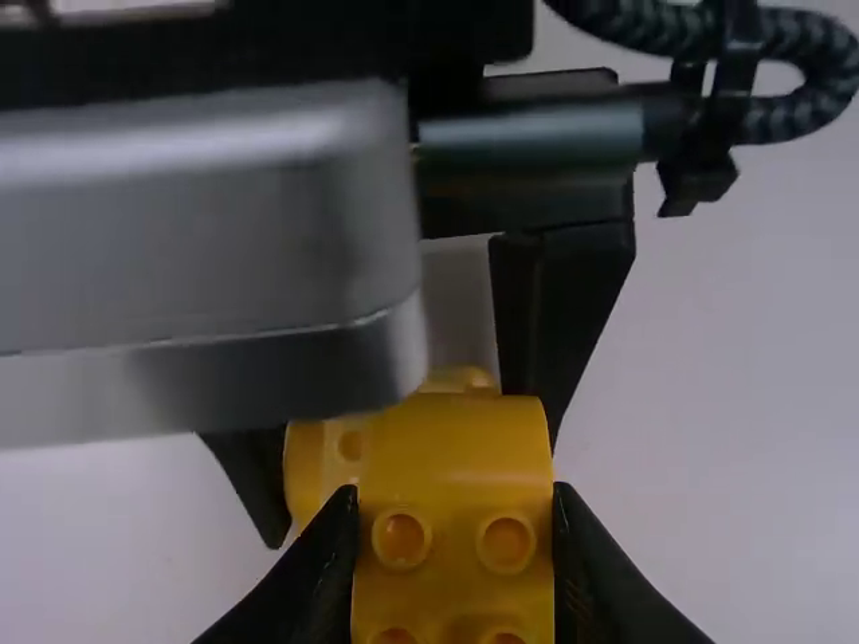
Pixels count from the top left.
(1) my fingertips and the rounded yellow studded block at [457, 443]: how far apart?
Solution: Estimated at 0.016 metres.
